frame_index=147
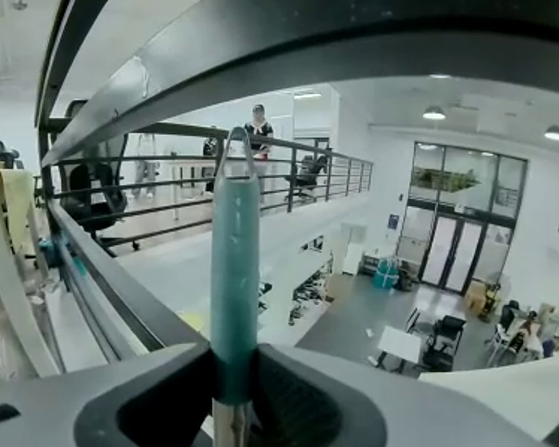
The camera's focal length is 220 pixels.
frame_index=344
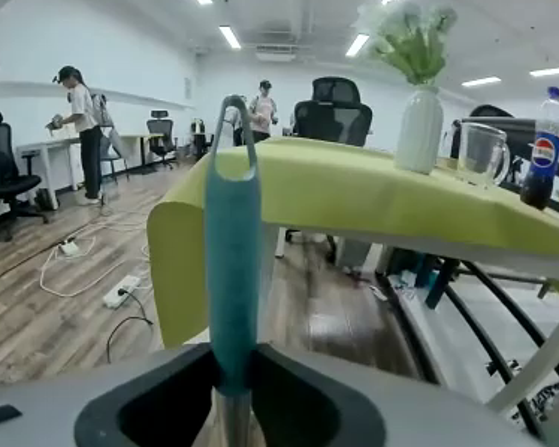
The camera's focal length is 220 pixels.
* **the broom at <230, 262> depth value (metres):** 0.08
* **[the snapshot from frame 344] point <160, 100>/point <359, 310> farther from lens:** point <160, 100>
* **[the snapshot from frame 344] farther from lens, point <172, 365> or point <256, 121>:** point <256, 121>
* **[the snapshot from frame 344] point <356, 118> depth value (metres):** 1.27
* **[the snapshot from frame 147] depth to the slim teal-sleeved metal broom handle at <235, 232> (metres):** 0.09
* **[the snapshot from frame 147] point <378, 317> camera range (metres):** 5.14
